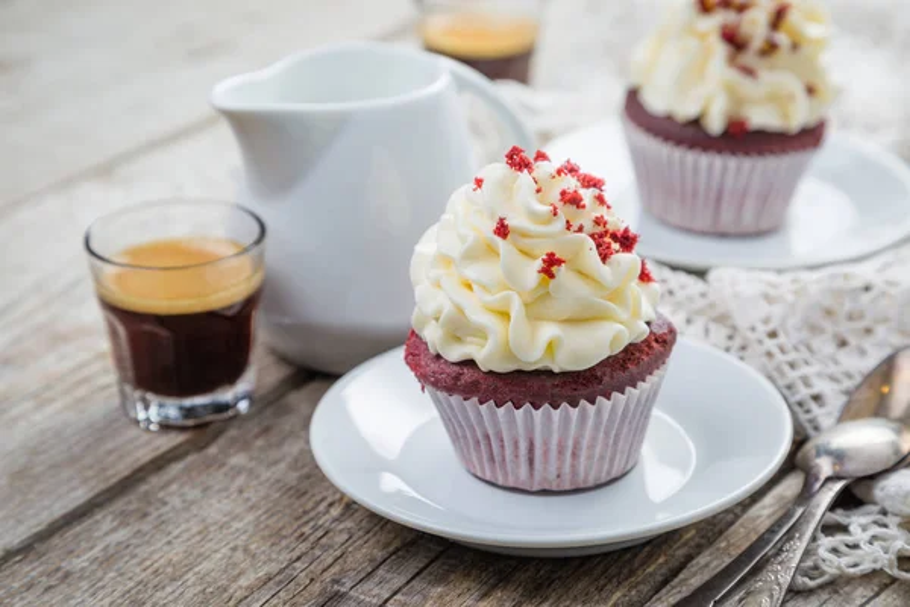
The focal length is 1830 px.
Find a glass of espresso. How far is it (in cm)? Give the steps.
Position in the image: (179, 307)
Endpoints: (173, 201), (188, 425)
Size in pixels = √((188 − 173)² + (425 − 201)²) = 225 px
True size ≈ 7.2 cm
Distance from the camera = focal length × true size ÷ size in pixels = 1830 × 7.2 ÷ 225 = 58.6 cm
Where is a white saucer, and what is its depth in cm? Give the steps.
Position in the image: (633, 509)
Endpoints: (319, 463), (787, 449)
Size in pixels = √((787 − 319)² + (463 − 449)²) = 468 px
True size ≈ 13.6 cm
Distance from the camera = focal length × true size ÷ size in pixels = 1830 × 13.6 ÷ 468 = 53.2 cm
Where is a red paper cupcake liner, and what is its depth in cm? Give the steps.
Position in the image: (551, 437)
Endpoints: (454, 443), (645, 431)
Size in pixels = √((645 − 454)² + (443 − 431)²) = 191 px
True size ≈ 5.5 cm
Distance from the camera = focal length × true size ÷ size in pixels = 1830 × 5.5 ÷ 191 = 52.7 cm
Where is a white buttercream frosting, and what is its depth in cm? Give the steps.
Position in the image: (517, 270)
Endpoints: (411, 264), (657, 286)
Size in pixels = √((657 − 411)² + (286 − 264)²) = 247 px
True size ≈ 6.8 cm
Distance from the camera = focal length × true size ÷ size in pixels = 1830 × 6.8 ÷ 247 = 50.4 cm
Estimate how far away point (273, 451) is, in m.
0.568
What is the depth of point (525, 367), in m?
0.505
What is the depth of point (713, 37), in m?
0.680
